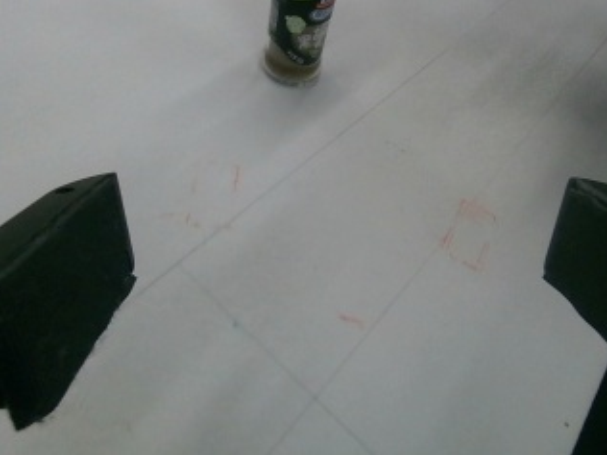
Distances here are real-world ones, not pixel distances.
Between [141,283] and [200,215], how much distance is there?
4.6cm

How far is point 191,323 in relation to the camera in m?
0.19

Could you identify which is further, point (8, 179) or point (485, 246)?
point (485, 246)

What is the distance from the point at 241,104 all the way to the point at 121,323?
15.1 cm

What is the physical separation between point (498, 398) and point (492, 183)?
0.14 metres

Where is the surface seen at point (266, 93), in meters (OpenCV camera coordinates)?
(-0.025, -0.089, 0.275)

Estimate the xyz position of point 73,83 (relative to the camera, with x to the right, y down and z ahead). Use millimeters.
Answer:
(-138, -87, 251)

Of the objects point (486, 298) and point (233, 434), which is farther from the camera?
point (486, 298)

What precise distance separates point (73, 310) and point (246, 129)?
0.20m

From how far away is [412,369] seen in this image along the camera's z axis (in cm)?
19.9

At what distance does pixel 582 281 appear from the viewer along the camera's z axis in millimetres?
74

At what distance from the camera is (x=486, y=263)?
238 mm

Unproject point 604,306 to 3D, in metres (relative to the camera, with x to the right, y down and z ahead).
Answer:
(0.051, 0.013, 0.070)

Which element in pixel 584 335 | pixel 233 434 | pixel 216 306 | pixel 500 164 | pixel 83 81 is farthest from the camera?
pixel 500 164

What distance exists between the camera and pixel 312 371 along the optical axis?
190 mm

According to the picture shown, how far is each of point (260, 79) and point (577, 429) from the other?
269mm

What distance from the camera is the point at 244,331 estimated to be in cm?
19.5

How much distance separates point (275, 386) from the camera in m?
0.18

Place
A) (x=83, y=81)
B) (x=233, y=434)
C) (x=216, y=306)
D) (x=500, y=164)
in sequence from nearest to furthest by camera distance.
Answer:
(x=233, y=434) → (x=216, y=306) → (x=83, y=81) → (x=500, y=164)

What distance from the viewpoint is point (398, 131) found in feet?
0.91

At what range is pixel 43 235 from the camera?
6.3 centimetres

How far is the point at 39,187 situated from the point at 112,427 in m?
0.12

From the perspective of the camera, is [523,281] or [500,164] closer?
[523,281]
